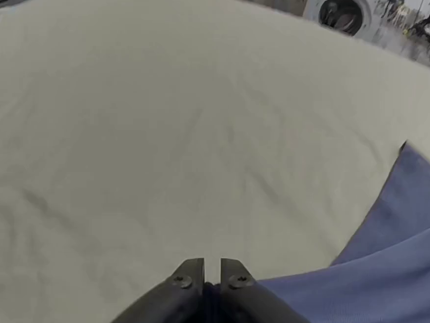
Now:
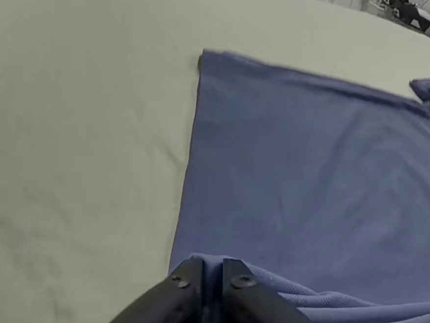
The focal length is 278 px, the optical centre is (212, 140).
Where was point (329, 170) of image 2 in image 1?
[407, 217]
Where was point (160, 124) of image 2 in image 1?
[252, 149]
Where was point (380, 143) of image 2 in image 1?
out of view
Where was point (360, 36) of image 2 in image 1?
[423, 88]
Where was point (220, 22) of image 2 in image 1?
[298, 57]
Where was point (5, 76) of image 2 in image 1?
[82, 70]
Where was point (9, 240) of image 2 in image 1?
[80, 247]
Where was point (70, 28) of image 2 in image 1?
[150, 37]
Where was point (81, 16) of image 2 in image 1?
[161, 28]
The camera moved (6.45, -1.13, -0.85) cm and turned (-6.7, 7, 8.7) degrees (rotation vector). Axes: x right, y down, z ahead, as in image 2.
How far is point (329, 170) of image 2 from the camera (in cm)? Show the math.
In image 1: (407, 217)
Lens distortion: too large to triangulate
Depth ≈ 30.3 cm
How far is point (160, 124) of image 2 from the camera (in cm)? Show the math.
In image 1: (252, 149)
Lens distortion: small
Without the rotation = (252, 149) rotated by (6.7, -7, -8.7) degrees = (216, 113)
Shift in x = 216 - 160 = 56 px
Pixels from centre = 216 - 212 = 4 px
Depth = (focal length * move right - pixels from centre * move ahead) / shift = (278 * 6.45 - 4 * (-0.85)) / 56 = (1793.1 - (-3.4)) / 56 = 1796.5 / 56 = 32.1 cm
